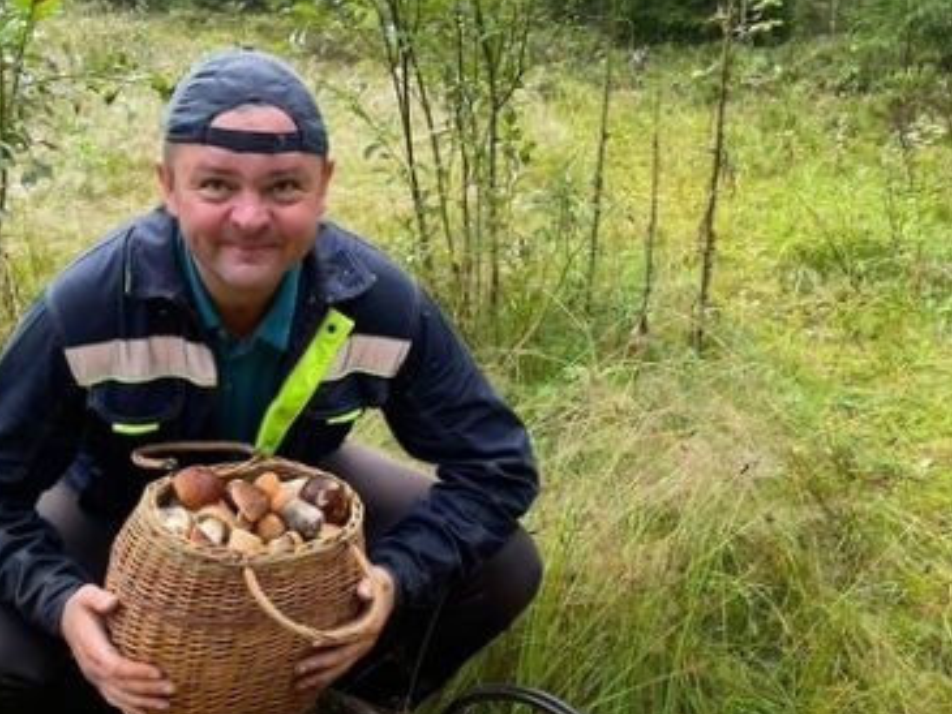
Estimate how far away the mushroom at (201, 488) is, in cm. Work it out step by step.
Opposite edges: (171, 488), (224, 488)
Physical size ≈ 7.6 cm
Size in pixels = 224 - 171 = 53 px
Focal length ≈ 1220 px
Depth = focal length × physical size / size in pixels = 1220 × 7.6 / 53 = 174.9 cm
